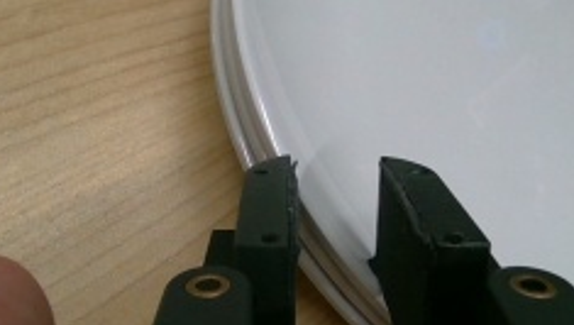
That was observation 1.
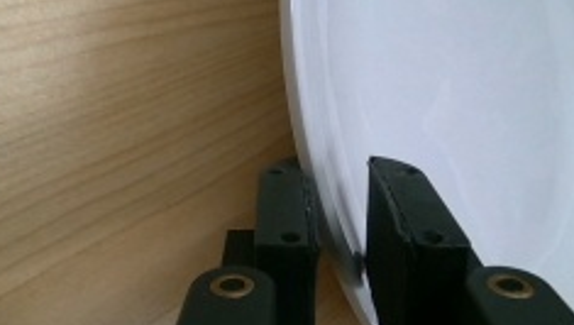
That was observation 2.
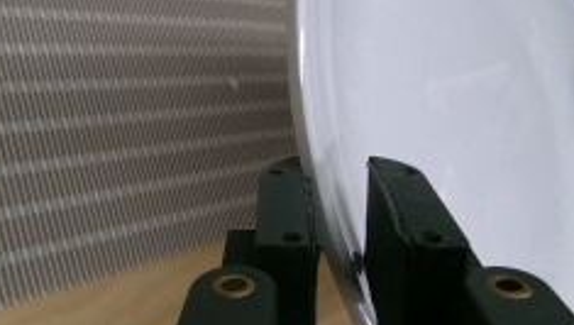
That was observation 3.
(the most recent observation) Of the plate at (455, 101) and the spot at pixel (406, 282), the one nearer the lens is the spot at pixel (406, 282).
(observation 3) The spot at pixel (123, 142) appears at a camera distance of 180 mm.
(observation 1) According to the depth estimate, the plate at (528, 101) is 183 mm from the camera.
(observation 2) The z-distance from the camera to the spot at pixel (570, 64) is 229 mm.
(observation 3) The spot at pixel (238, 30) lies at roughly 234 mm from the camera.
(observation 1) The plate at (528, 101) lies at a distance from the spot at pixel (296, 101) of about 99 mm.
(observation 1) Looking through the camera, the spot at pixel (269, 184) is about 88 mm away.
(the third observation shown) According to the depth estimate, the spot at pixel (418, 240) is 75 mm from the camera.
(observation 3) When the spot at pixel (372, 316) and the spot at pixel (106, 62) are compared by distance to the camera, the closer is the spot at pixel (372, 316).
